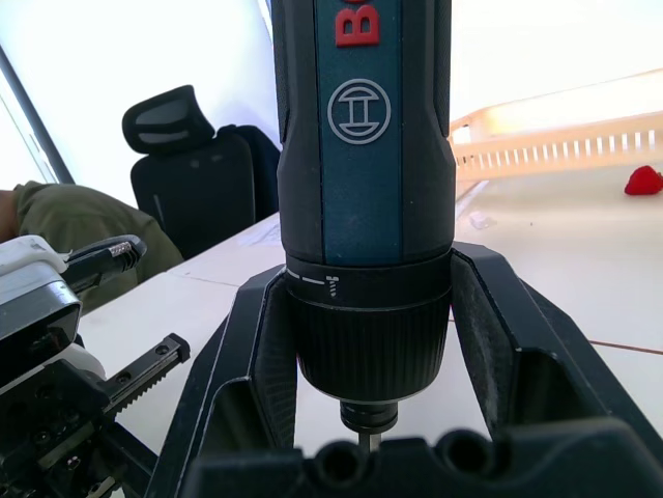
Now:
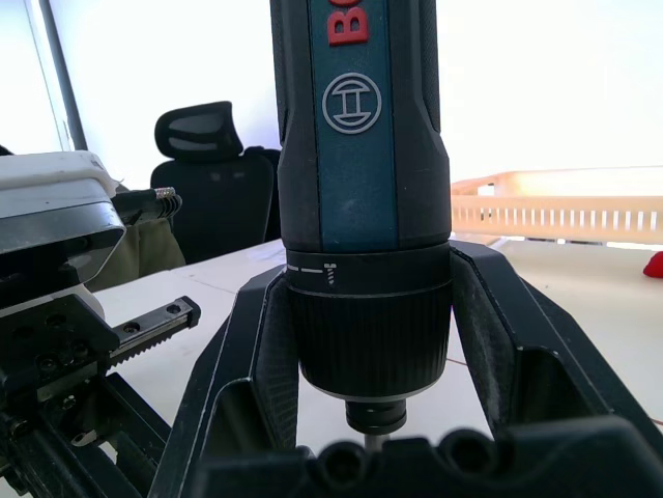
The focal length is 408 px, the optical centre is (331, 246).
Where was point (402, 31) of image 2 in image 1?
moved
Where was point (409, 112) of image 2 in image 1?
moved
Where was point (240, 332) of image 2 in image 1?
on the gripper
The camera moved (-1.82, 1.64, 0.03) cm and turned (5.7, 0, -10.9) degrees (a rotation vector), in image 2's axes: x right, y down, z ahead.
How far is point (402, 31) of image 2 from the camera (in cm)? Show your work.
Match in image 1: it moved, so can't triangulate
Estimated depth ~ 7.6 cm
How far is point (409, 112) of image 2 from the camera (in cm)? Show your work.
Match in image 1: it moved, so can't triangulate
Estimated depth ~ 7.8 cm
